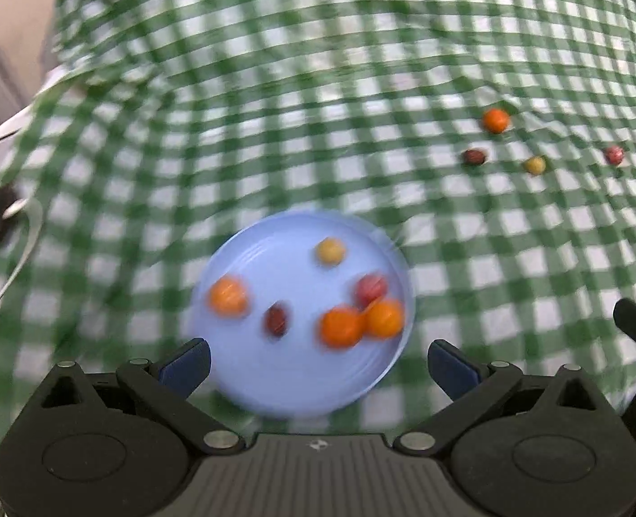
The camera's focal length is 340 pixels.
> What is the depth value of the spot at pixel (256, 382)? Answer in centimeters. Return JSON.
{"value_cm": 26.9}
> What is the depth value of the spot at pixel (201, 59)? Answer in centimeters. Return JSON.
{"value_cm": 44.3}
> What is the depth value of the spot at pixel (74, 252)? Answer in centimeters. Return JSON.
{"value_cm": 27.5}
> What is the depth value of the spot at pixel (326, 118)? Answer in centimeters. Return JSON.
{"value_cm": 44.6}
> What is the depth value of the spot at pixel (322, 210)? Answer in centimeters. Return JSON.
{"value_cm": 36.8}
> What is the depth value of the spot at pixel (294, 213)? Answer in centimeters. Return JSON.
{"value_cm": 33.7}
